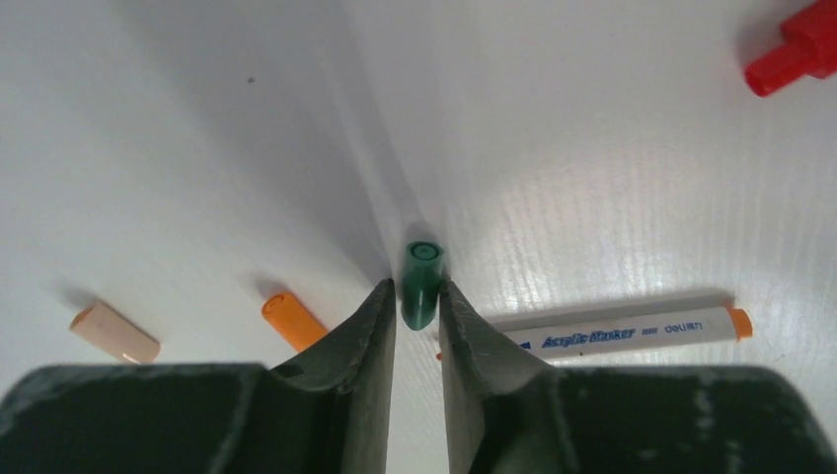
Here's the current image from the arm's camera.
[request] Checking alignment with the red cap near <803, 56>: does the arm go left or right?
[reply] right
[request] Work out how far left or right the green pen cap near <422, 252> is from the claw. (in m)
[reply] right: 0.002
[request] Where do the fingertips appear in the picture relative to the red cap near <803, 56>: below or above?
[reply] below
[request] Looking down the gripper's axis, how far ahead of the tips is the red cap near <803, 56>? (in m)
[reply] 0.008
